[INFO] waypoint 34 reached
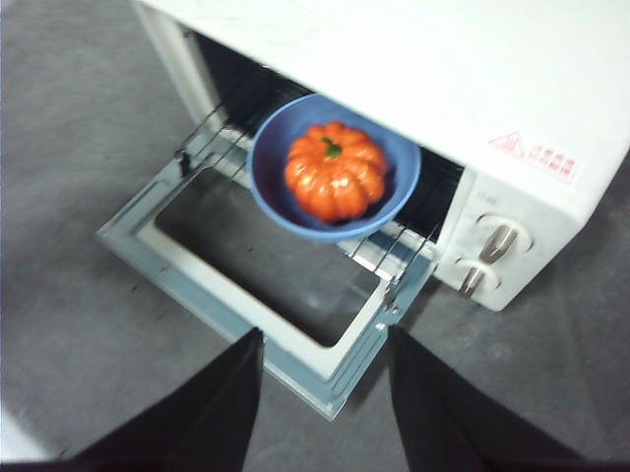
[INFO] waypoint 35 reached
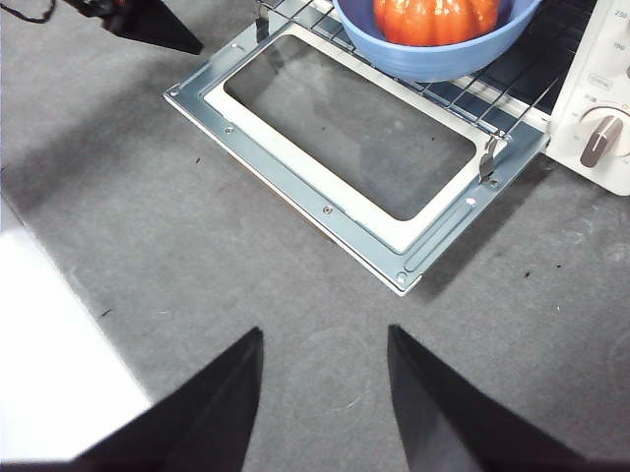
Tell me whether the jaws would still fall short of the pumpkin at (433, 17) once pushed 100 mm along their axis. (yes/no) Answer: Yes
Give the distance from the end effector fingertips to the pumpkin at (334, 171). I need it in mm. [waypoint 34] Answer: 229
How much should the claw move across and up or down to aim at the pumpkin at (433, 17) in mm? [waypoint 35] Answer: 69 to the right, 98 up
